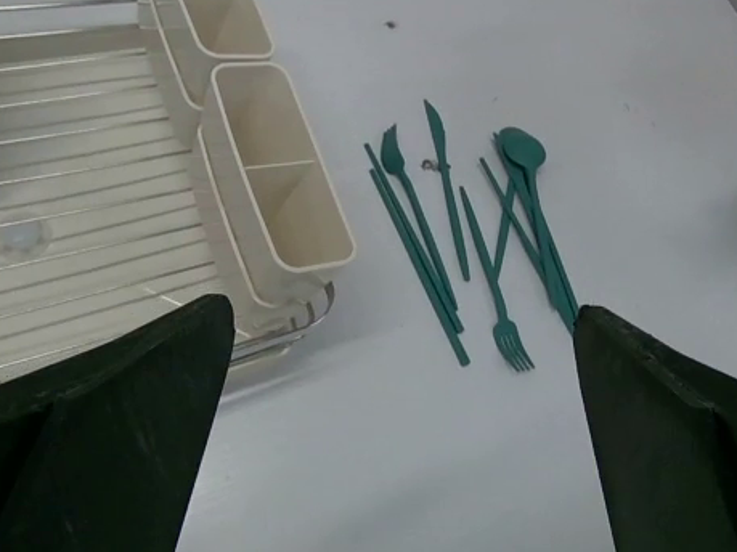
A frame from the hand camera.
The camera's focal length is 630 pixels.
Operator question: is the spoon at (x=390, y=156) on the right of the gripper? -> No.
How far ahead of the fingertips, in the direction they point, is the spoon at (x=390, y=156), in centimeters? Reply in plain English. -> About 34 cm, forward only.
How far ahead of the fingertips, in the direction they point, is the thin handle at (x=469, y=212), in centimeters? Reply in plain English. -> Estimated 30 cm.
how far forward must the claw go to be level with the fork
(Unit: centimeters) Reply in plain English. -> The fork: 20 cm.
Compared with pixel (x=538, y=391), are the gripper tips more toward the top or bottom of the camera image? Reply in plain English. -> The gripper tips are closer to the top edge than pixel (x=538, y=391).
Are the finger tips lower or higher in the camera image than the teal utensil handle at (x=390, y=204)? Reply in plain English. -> In the camera image, the finger tips appear lower than the teal utensil handle at (x=390, y=204).
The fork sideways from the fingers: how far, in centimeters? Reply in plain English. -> 7 cm right or so.
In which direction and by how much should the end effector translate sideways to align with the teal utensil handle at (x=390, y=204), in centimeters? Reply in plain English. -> Close to 3 cm left.
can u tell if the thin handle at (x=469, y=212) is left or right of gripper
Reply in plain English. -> Right!
